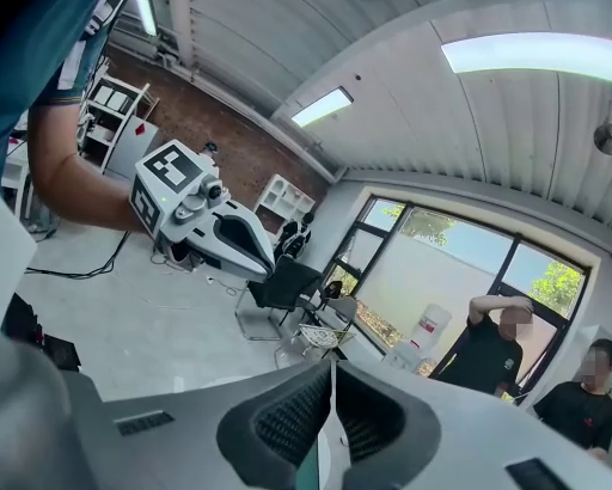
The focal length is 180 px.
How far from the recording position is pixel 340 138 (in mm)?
3101

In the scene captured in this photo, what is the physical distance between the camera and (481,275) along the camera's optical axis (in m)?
1.62

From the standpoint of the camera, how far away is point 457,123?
4.351ft

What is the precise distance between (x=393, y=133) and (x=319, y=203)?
2.67 m

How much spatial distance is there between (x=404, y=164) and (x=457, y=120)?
52.63 inches

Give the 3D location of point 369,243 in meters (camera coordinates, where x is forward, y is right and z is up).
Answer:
(3.336, 1.226, 0.052)

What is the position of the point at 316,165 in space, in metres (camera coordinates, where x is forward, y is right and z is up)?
(3.952, 0.197, 1.787)

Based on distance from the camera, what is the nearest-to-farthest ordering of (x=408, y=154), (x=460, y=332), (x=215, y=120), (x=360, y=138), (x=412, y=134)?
(x=460, y=332) → (x=412, y=134) → (x=408, y=154) → (x=360, y=138) → (x=215, y=120)

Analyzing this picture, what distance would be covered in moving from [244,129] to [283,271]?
331.8 centimetres

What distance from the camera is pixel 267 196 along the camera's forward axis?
3.82 meters

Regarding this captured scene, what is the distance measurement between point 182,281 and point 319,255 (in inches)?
101.48

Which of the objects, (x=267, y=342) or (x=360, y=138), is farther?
(x=360, y=138)

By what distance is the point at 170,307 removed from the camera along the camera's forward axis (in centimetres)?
166.4

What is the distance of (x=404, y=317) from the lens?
221.7cm

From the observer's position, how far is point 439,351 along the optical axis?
1.62 metres

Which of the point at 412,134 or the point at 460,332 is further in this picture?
the point at 412,134

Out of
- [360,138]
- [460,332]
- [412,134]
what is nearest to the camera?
[460,332]

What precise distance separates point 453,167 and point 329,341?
2.72 metres

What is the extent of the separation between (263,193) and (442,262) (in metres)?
3.55

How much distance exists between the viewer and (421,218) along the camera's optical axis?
2663 millimetres

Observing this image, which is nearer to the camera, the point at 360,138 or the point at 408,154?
the point at 408,154

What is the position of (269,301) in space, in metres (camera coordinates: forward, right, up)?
(1.896, -0.406, -0.607)

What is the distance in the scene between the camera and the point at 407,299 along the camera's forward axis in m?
2.30
